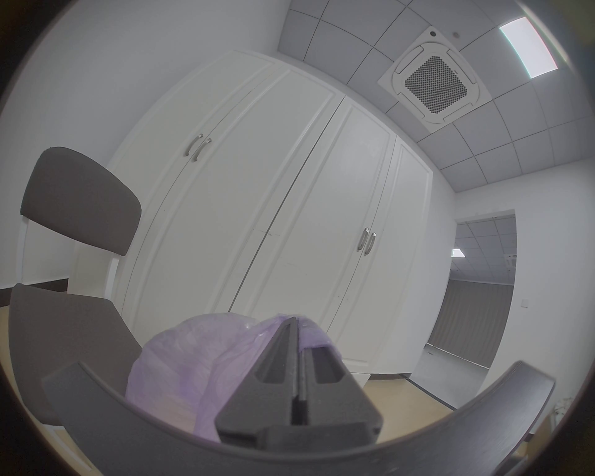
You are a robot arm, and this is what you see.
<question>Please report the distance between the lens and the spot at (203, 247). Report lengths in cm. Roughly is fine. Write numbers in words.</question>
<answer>Fifty centimetres.</answer>
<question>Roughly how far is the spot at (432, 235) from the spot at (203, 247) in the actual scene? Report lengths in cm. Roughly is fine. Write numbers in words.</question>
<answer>Two hundred thirty-four centimetres.</answer>
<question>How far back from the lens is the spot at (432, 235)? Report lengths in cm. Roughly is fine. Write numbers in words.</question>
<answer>One hundred sixty-seven centimetres.</answer>
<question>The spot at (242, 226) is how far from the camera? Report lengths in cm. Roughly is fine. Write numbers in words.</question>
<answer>Fifty-four centimetres.</answer>
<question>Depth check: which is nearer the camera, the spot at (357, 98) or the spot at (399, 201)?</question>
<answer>The spot at (399, 201).</answer>
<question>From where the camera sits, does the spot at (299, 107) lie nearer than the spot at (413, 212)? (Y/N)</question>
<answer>Y.</answer>
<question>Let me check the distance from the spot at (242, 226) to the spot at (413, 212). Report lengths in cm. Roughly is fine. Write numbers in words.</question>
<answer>Eighty-nine centimetres.</answer>
